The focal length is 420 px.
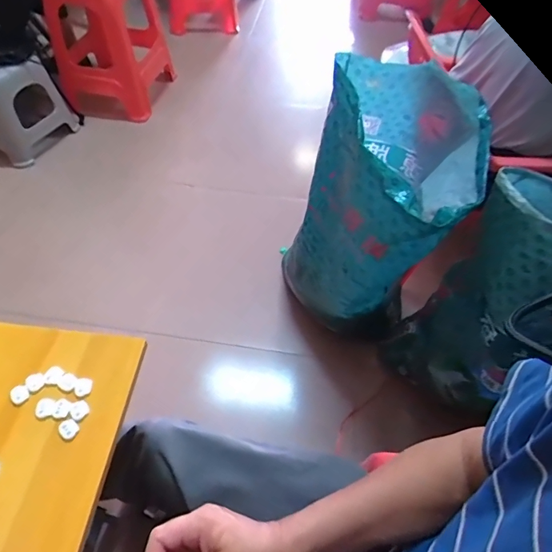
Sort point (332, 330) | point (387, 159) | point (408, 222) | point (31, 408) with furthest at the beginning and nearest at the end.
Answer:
point (332, 330) > point (387, 159) > point (408, 222) > point (31, 408)

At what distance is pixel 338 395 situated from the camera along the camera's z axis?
3.794ft

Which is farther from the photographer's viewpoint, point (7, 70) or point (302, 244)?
point (7, 70)

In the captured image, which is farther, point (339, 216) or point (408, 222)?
point (339, 216)

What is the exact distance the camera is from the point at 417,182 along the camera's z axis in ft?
3.243

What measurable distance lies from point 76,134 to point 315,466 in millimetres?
1586

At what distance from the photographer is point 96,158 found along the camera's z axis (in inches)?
66.76

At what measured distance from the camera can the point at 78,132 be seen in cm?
163.7

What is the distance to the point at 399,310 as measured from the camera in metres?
1.153

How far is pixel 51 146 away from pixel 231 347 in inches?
43.82

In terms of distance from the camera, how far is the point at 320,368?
1.131 m

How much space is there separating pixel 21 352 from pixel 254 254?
818mm

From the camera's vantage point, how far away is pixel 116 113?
1699mm

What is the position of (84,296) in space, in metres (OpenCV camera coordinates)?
(-0.545, 0.058, 1.196)

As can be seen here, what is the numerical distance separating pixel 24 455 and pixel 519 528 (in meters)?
0.491

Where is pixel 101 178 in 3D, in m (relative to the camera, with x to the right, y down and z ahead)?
(-0.706, -0.396, 1.702)

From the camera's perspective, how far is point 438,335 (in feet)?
2.927

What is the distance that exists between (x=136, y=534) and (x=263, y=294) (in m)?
0.605

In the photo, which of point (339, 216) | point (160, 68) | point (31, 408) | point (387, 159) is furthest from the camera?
point (160, 68)

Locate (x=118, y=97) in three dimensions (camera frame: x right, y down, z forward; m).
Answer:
(-0.621, -0.704, 1.658)

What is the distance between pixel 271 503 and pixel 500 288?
47.0 cm

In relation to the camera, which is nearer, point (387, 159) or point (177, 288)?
point (387, 159)

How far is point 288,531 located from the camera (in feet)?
1.333
